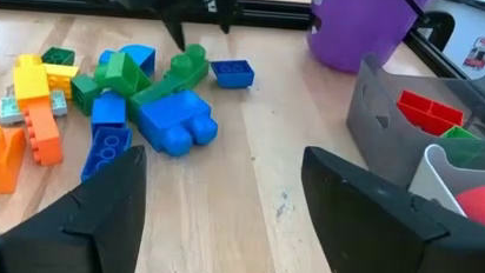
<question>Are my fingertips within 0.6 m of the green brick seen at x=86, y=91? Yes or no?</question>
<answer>Yes</answer>
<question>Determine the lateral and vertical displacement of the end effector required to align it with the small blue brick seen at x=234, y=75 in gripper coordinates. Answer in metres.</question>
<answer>0.040 m right, 0.079 m down</answer>
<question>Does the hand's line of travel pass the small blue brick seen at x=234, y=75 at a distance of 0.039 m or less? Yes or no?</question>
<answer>No</answer>
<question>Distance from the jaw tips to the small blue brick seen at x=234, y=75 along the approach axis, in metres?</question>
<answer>0.338 m</answer>
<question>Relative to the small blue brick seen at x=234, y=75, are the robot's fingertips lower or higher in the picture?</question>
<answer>Lower</answer>
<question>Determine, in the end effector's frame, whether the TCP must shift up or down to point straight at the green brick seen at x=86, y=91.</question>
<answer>Down</answer>
